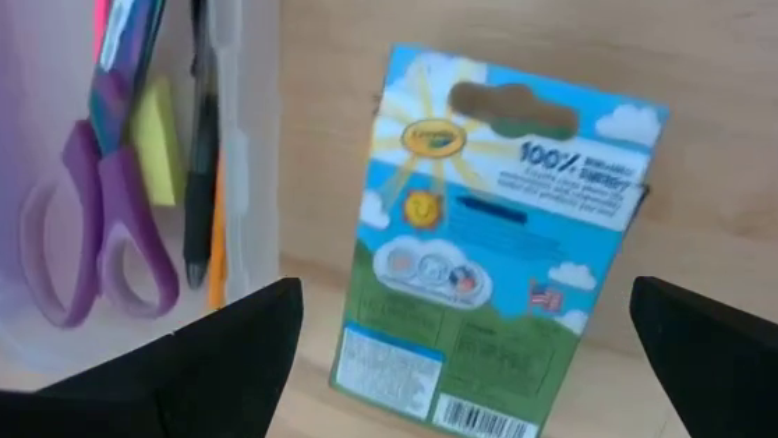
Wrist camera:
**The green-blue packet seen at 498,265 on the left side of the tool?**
no

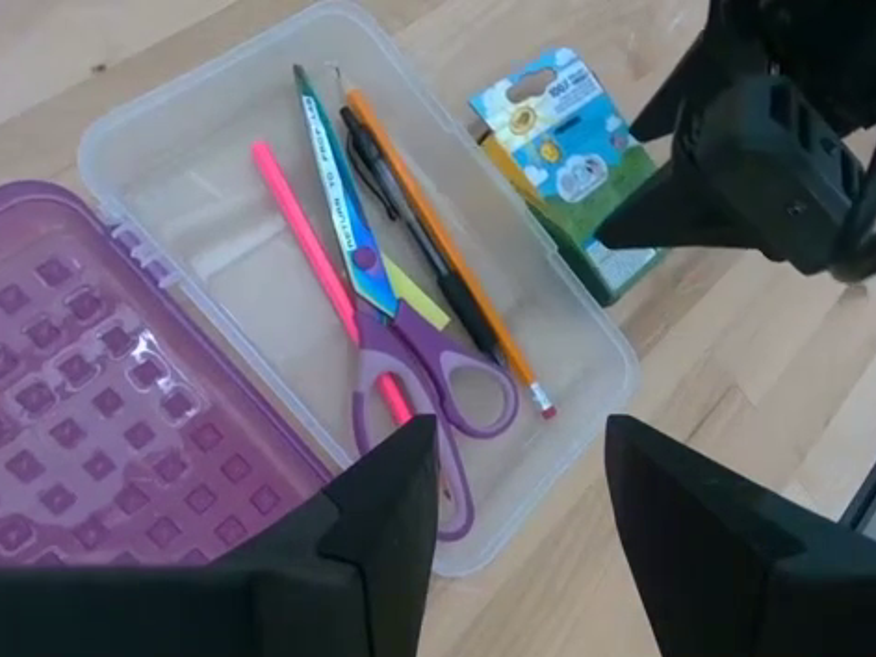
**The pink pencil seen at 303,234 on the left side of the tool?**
yes

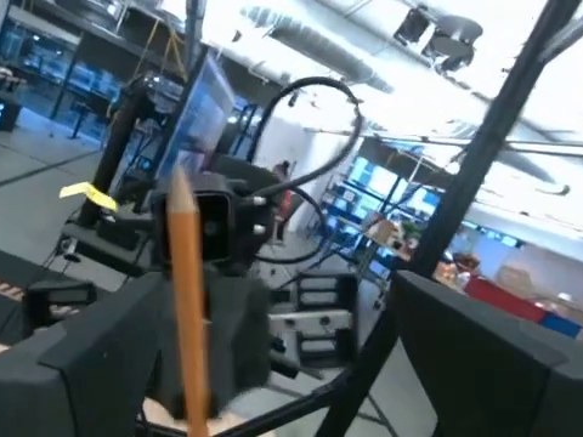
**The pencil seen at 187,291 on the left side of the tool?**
yes

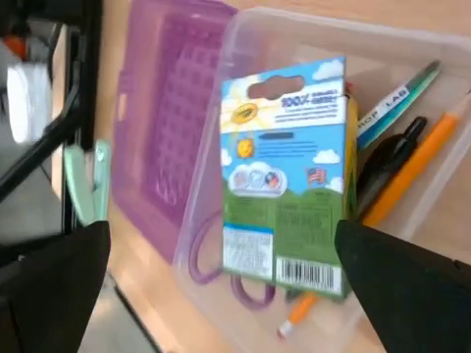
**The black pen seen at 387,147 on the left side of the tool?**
no

